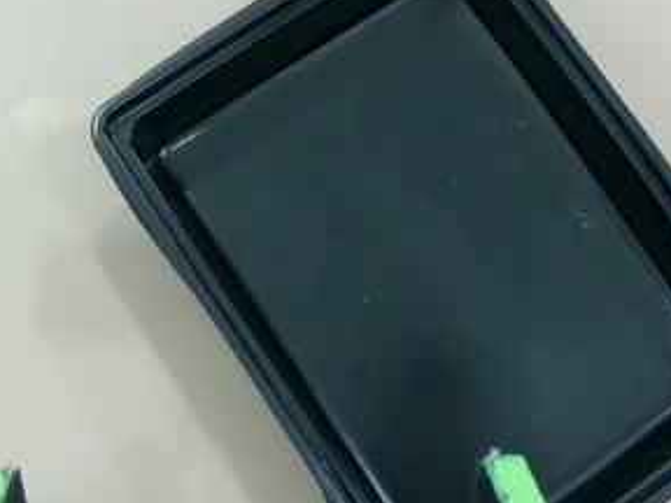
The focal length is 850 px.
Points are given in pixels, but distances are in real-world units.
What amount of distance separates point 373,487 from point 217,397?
0.183 ft

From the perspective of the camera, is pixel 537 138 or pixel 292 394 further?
pixel 537 138

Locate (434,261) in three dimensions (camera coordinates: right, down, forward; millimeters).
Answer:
(31, 3, 260)

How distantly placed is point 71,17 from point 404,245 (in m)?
0.14

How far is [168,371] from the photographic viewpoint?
0.26 m

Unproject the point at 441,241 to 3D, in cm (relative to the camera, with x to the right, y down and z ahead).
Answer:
(3.3, -0.3, 26.1)

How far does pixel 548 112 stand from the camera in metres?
0.27

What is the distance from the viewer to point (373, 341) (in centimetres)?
25.8

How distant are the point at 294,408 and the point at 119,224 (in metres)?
0.09

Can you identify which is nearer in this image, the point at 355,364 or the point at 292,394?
the point at 292,394

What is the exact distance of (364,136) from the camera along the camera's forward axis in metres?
0.27

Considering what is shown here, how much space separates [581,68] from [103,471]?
193 mm

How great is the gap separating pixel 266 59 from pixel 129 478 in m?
0.14

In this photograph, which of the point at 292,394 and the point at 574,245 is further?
the point at 574,245

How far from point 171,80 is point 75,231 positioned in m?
0.06

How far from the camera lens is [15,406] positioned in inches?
10.15

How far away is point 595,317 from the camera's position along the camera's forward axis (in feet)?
0.84

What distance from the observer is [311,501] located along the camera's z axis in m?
0.25

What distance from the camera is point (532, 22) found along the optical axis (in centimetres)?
24.7

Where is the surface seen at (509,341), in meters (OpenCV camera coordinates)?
(0.054, 0.028, 0.257)

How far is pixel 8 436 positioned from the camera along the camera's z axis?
0.841 feet
